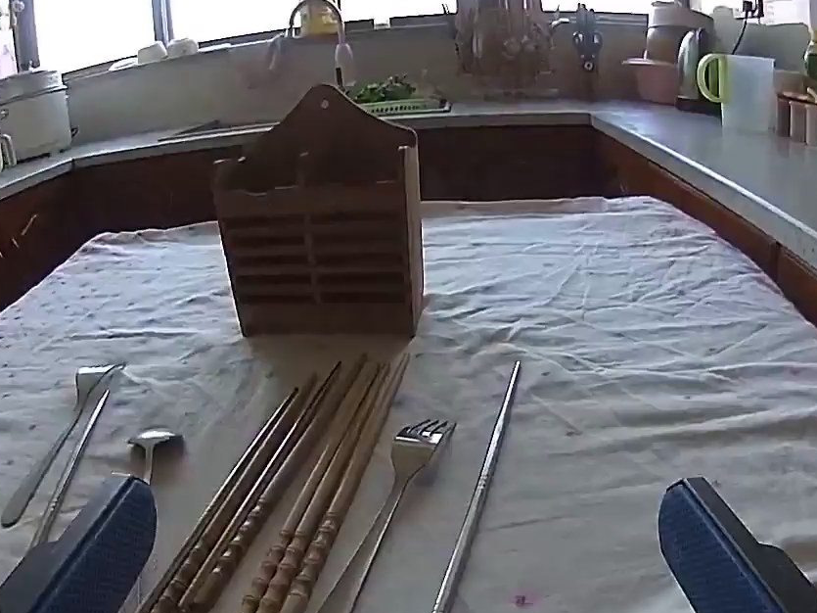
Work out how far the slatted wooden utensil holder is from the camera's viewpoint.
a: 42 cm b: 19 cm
a

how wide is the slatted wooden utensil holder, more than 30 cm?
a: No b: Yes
a

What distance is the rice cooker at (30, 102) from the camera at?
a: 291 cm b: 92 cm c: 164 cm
c

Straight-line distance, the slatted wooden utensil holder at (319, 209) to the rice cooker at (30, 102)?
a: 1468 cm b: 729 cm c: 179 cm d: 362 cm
c

